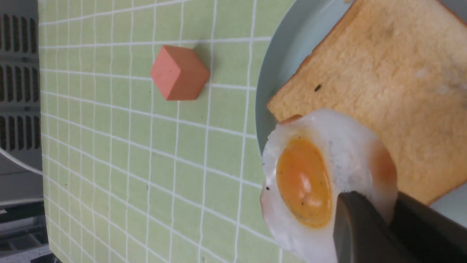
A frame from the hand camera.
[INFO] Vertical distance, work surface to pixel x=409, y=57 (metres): 0.020
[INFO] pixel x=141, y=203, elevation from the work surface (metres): 0.000
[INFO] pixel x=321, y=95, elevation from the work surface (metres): 0.020
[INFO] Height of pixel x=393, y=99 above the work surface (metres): 0.020
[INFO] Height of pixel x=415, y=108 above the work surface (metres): 0.020
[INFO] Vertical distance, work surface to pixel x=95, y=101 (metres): 0.000
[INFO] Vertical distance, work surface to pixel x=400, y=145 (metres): 0.020
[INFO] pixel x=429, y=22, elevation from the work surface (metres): 0.019
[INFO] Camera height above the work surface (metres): 0.214
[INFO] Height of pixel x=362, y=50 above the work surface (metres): 0.019
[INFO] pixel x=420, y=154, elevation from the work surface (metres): 0.021
